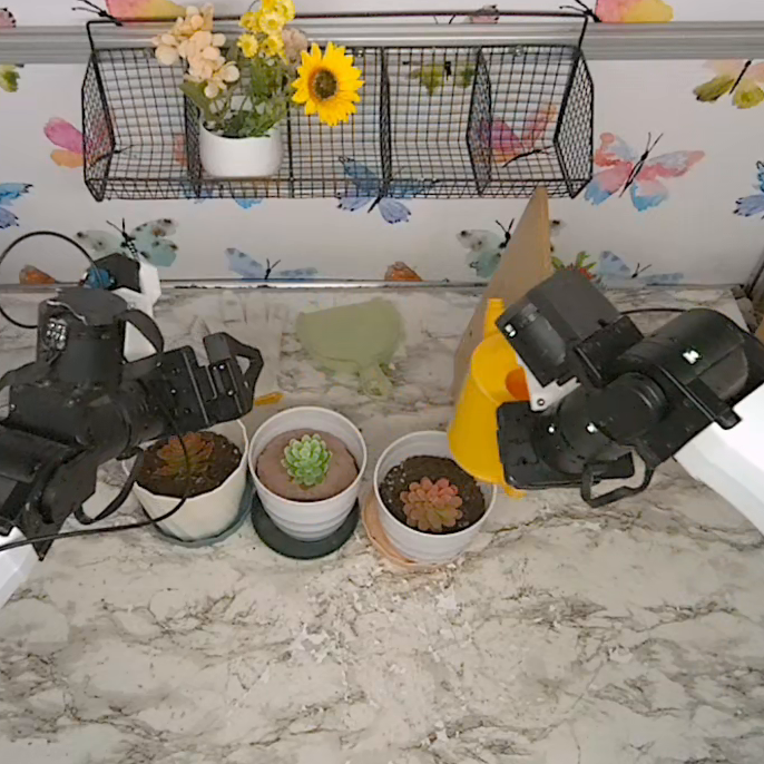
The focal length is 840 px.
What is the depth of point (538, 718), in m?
0.852
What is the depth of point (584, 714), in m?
0.855
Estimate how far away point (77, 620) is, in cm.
92.2
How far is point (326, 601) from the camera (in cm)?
93.6
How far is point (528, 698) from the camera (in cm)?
86.5
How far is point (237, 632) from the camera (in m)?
0.911
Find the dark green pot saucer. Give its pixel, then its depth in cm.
(296, 547), 95.6 cm
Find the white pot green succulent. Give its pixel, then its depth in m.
(309, 462), 0.917 m
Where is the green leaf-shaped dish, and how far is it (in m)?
(364, 338), 1.189 m
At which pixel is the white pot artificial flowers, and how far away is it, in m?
(247, 80), 0.876 m
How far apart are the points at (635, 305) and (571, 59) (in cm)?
41.2
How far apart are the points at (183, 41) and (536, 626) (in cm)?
72.0
